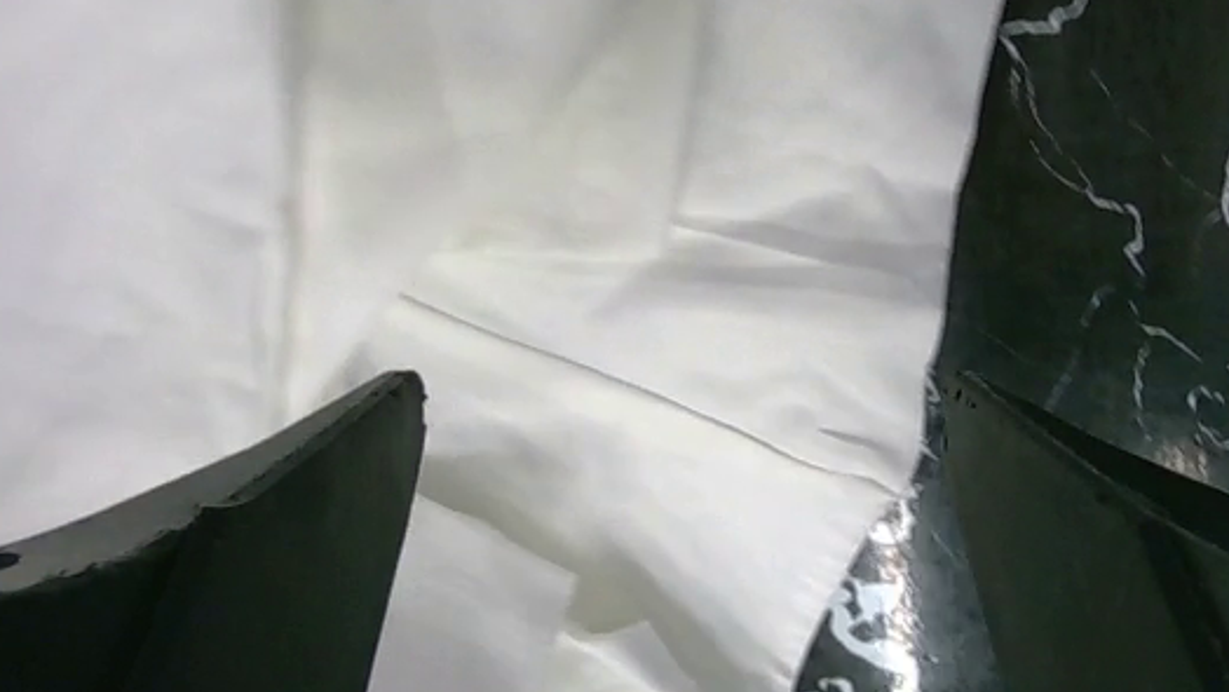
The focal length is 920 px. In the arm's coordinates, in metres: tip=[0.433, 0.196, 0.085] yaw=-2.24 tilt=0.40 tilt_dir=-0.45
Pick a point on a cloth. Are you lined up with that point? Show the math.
Cloth: pixel (519, 55)
Where the gripper would land: (708, 209)
Offset right in the picture: about -0.042 m
Offset up in the picture: about 0.037 m
Picture right, in the arm's axes = (cos(yaw), sin(yaw)) = (cos(-2.24), sin(-2.24)) = (-0.620, -0.784)
Picture up, in the arm's axes = (-sin(yaw), cos(yaw)) = (0.784, -0.620)
Move = offset right * picture right + offset up * picture up = -0.042 * (-0.620, -0.784) + 0.037 * (0.784, -0.620) = (0.055, 0.010) m
Goal = tip + move = (0.433, 0.196) + (0.055, 0.010) = (0.488, 0.206) m
Length of the move = sqrt(0.055^2 + 0.010^2) = 0.056 m
Lined up (within 0.02 m)? 0.056 >= 0.02, so no
